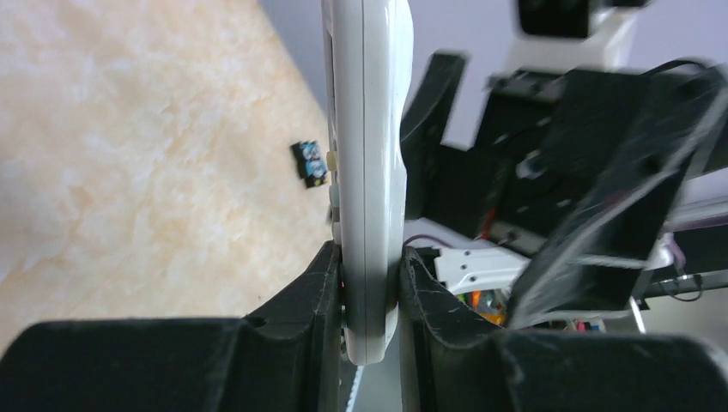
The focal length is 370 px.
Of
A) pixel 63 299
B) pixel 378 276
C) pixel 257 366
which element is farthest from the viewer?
pixel 63 299

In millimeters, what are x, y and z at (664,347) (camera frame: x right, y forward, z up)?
(27, 33, -13)

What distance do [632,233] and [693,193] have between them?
746 mm

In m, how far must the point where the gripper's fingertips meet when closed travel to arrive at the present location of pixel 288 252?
0.358

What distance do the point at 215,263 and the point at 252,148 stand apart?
168 mm

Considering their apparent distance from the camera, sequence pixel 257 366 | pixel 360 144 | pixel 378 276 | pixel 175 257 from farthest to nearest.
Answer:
pixel 175 257 > pixel 378 276 > pixel 360 144 > pixel 257 366

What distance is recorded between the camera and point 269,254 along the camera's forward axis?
1.500ft

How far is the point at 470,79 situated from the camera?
0.639m

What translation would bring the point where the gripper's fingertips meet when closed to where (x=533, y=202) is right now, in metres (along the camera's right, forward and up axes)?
(0.090, 0.054, 0.021)

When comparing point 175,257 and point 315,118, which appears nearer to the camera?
point 175,257

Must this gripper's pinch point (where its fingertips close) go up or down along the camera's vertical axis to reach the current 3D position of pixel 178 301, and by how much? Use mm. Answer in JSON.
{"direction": "down", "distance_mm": 69}

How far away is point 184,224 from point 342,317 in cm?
29.9

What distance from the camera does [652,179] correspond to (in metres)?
0.137

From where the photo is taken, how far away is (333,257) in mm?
125

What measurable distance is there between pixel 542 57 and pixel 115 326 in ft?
0.760

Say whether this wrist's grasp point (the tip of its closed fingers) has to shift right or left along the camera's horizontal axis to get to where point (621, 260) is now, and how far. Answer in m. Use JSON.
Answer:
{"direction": "right", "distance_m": 0.103}

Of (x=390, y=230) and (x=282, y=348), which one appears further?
(x=390, y=230)

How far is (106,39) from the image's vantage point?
348 mm

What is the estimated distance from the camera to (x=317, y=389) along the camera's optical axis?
76 mm

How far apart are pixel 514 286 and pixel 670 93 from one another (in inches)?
4.05

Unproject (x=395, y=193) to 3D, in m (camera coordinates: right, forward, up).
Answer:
(0.007, 0.108, 0.004)

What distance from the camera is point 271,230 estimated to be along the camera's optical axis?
0.473m

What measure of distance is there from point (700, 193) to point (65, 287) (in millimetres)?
959

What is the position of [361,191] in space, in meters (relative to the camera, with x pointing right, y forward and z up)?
(-0.002, 0.103, 0.004)

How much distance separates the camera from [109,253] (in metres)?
0.299

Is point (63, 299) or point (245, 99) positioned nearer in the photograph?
point (63, 299)

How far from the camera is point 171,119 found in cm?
38.6
